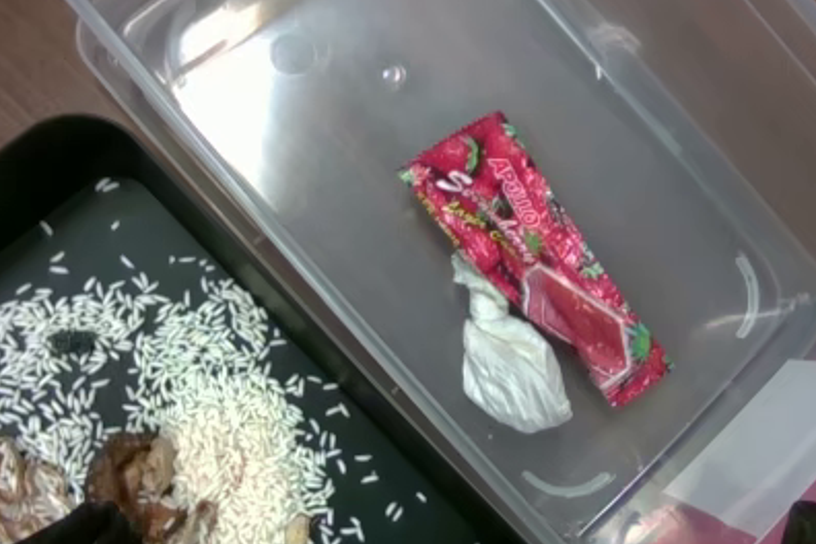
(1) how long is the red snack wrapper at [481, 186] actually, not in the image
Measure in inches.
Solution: 5.3 in
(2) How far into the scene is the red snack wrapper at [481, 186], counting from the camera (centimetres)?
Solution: 28.0 cm
